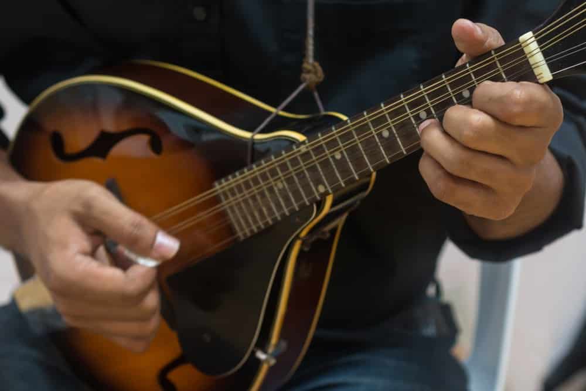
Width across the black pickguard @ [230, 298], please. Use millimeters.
around 62 mm

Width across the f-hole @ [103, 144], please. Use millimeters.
around 20 mm

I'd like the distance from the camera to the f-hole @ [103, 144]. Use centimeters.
around 54.9 cm

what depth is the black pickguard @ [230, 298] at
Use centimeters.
around 52.3 cm

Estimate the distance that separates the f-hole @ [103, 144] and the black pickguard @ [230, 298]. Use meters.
around 0.144 m

